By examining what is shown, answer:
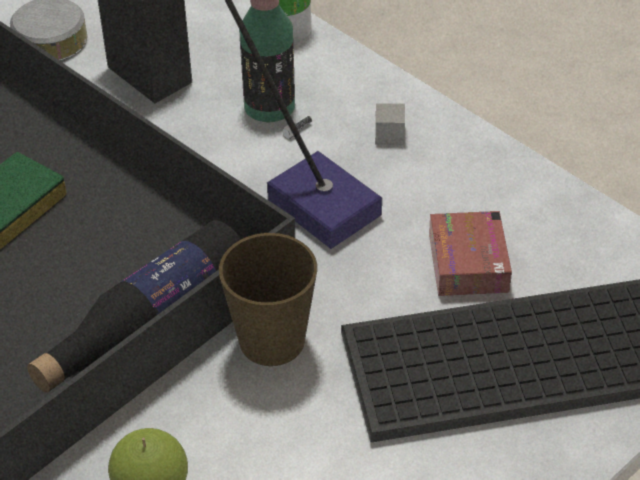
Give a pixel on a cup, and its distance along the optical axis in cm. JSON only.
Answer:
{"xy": [266, 281], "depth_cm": 132.0}

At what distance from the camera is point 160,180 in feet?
4.853

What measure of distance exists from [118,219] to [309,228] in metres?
0.195

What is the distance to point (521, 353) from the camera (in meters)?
1.294

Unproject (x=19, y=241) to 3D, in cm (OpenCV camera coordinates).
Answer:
(-30.0, 0.2, 142.0)

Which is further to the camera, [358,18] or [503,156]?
[358,18]

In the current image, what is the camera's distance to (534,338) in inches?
51.43

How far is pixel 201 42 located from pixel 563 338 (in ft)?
1.928

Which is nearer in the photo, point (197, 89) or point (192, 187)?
point (192, 187)

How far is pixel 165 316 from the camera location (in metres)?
1.256

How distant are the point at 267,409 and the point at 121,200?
1.017 ft

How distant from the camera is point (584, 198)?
145.8cm

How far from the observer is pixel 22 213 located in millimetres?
1415

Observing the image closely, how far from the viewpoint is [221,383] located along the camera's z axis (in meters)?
1.295

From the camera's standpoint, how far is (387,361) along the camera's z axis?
4.229 ft

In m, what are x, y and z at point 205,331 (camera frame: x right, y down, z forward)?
(-0.106, 0.085, 1.319)

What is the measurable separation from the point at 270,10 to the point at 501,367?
448 millimetres

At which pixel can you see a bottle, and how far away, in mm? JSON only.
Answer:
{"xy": [135, 303], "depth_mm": 1273}

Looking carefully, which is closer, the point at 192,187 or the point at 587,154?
the point at 192,187
